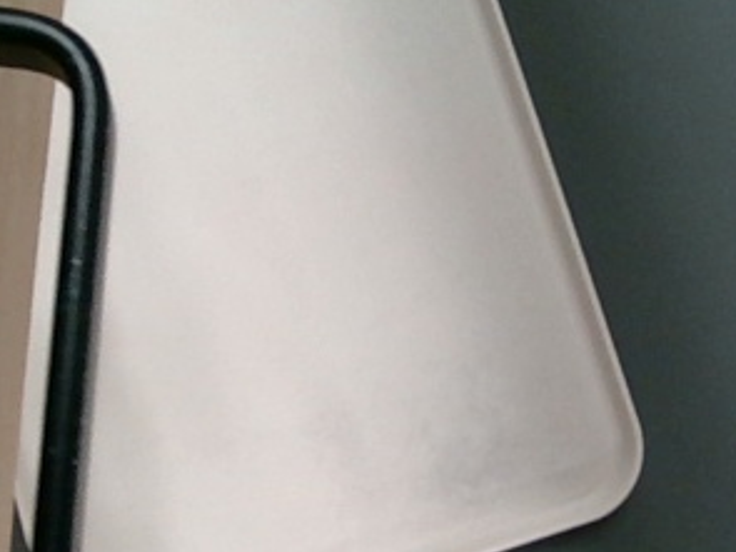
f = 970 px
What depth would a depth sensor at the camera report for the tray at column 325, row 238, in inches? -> ~17.4 inches
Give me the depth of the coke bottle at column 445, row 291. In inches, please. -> This photo doesn't show any coke bottle.
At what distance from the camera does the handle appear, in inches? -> ~6.3 inches
